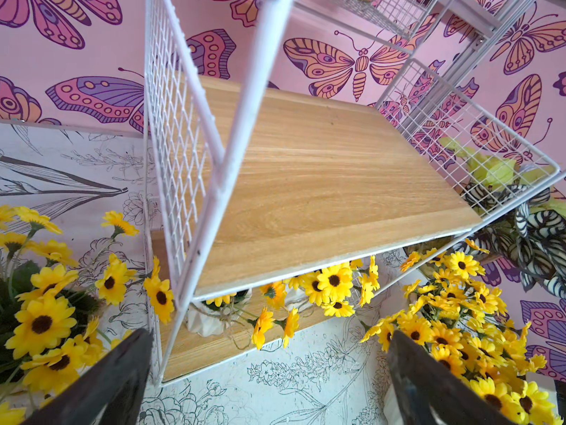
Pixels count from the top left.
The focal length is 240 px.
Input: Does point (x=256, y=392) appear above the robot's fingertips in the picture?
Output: no
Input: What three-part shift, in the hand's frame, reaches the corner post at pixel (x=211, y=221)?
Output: left 1.6 centimeters, up 5.6 centimeters and back 0.6 centimeters
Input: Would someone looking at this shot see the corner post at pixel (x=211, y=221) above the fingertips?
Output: yes
